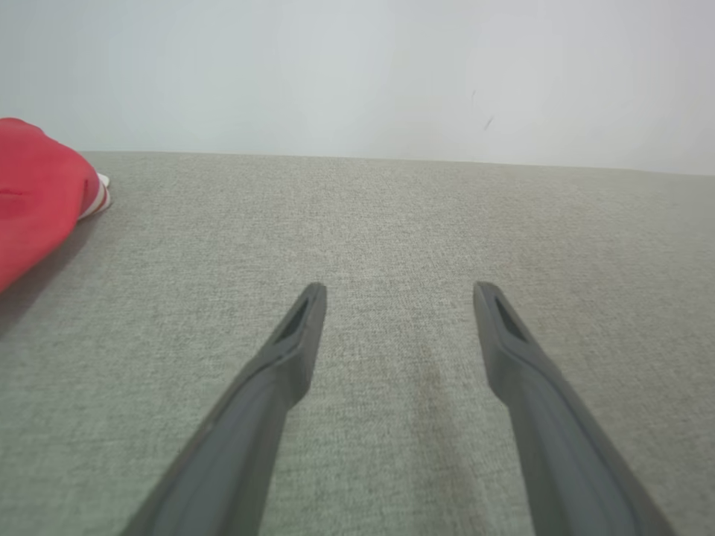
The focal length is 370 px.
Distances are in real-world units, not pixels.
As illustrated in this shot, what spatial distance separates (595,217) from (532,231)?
0.067 metres

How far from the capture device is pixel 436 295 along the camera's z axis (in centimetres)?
16.4

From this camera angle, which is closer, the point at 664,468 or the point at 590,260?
the point at 664,468

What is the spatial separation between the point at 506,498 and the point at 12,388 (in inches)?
6.38

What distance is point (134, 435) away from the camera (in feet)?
0.368

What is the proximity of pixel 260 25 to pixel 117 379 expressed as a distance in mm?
397

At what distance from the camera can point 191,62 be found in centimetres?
40.7

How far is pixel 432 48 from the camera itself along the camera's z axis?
42.2 cm

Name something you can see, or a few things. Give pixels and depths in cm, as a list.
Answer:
- pale wall (395, 74): 43.4 cm

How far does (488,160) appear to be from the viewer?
1.663 feet

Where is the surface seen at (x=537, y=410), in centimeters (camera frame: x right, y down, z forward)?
(3.5, 2.8, 6.6)

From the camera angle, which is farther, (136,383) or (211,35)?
(211,35)

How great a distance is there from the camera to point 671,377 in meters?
0.134

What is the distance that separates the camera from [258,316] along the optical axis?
0.150 m

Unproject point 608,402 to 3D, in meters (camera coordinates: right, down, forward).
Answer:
(0.095, 0.051, 0.124)

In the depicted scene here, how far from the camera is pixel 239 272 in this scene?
0.172m

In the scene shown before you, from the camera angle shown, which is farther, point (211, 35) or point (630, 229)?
point (211, 35)

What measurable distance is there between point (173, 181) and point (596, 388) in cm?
26.7
